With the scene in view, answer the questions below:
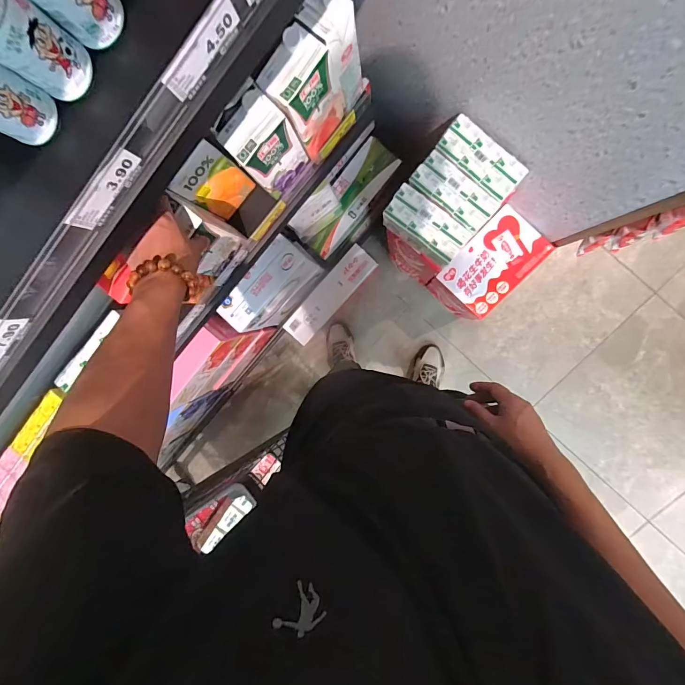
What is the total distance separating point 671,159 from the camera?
50.0cm

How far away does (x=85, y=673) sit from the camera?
0.535ft

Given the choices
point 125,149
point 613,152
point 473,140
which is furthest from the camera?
point 473,140

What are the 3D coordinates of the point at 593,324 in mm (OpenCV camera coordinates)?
(885, -62, 1245)

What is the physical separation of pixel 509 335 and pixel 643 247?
1.660 ft

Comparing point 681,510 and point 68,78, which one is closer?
point 68,78

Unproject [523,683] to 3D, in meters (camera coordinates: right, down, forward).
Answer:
(0.081, 0.153, 0.158)

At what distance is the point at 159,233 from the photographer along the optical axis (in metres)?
0.456

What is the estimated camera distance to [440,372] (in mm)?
1281

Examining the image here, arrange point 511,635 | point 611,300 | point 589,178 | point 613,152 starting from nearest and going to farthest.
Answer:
point 511,635 → point 613,152 → point 589,178 → point 611,300

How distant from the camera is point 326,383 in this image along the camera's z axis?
0.625 meters

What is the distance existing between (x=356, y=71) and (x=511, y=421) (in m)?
0.583

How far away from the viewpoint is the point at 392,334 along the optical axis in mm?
1341

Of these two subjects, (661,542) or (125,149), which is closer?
(125,149)

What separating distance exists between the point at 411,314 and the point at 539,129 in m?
0.734

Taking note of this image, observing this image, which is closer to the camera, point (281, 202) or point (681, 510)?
point (281, 202)

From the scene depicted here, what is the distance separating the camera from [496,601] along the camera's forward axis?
0.633ft

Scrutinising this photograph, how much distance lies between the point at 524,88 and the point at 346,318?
2.830 ft

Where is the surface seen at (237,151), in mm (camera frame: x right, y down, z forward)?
(-148, -268, 496)

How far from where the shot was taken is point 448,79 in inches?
27.54

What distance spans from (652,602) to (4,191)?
76.9 cm

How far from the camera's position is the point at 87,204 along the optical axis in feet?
1.108

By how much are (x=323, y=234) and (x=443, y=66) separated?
0.476m
